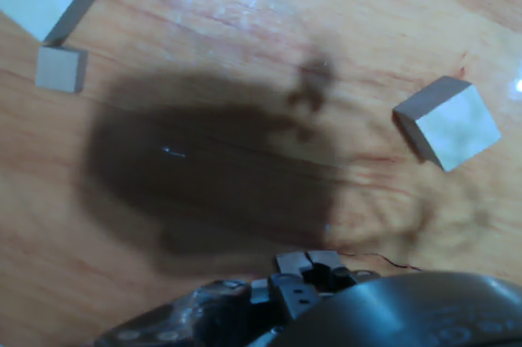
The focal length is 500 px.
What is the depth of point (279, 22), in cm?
39.2
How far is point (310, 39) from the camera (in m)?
0.397
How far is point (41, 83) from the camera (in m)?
0.368
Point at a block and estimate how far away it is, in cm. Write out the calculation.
Position in the image: (446, 120)
Endpoints: (427, 87), (470, 157)
Apparent size = √((470 - 427)² + (157 - 87)²) = 82 px
Physical size ≈ 6.4 cm
Depth = focal length × physical size / apparent size = 500 × 6.4 / 82 = 39.0 cm
